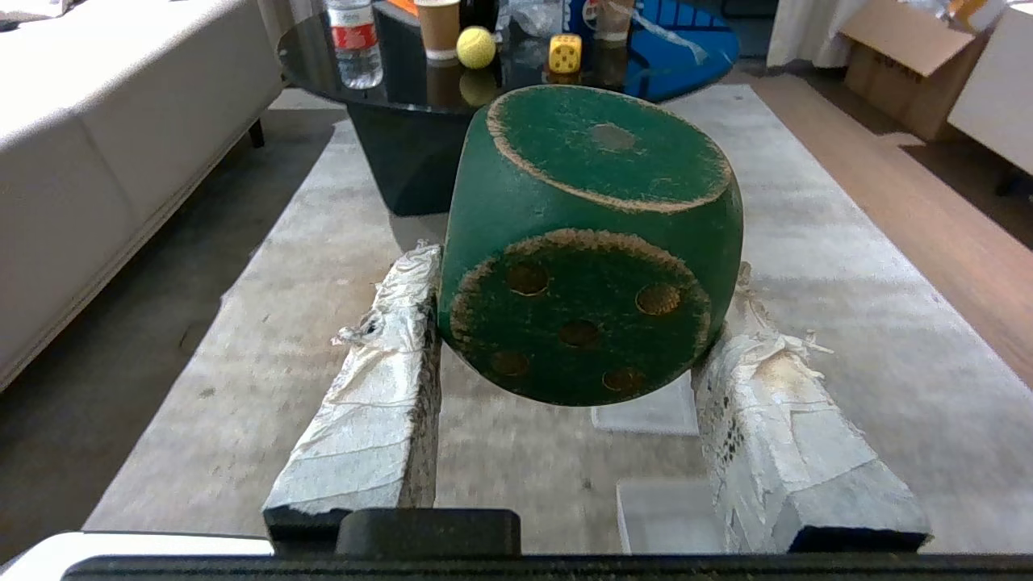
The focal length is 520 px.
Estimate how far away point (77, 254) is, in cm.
86.8
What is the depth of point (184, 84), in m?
1.123
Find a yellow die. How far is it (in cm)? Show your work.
Location: (565, 45)
Edge pixels: (565, 34), (565, 73)
Span in pixels = 73 - 34 = 39 px
Actual span ≈ 6.2 cm
Depth = focal length × actual span / span in pixels = 520 × 6.2 / 39 = 82.7 cm
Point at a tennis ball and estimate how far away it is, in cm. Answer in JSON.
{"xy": [474, 45], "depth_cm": 85.9}
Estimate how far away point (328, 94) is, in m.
0.821
